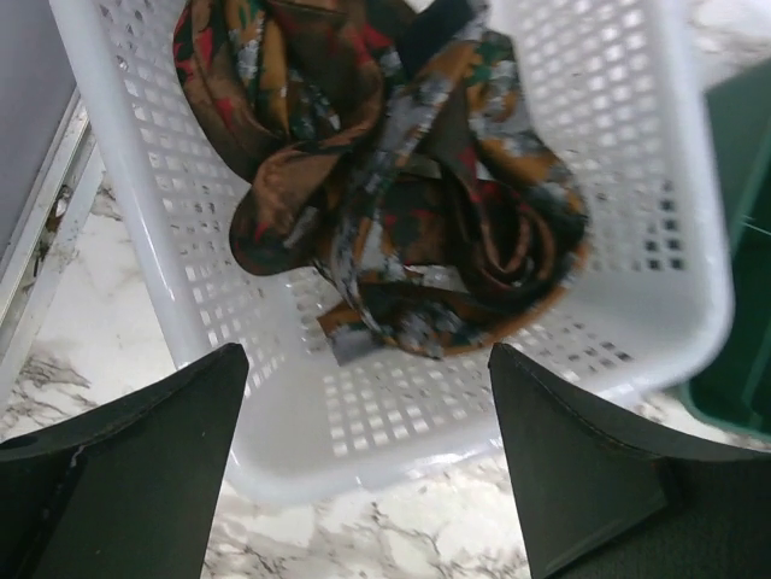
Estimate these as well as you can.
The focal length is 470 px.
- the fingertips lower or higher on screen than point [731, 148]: lower
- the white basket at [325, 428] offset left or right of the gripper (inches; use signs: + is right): -1
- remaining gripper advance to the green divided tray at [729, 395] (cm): 6
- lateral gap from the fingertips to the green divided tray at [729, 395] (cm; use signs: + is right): 22
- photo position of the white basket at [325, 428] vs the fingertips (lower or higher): lower
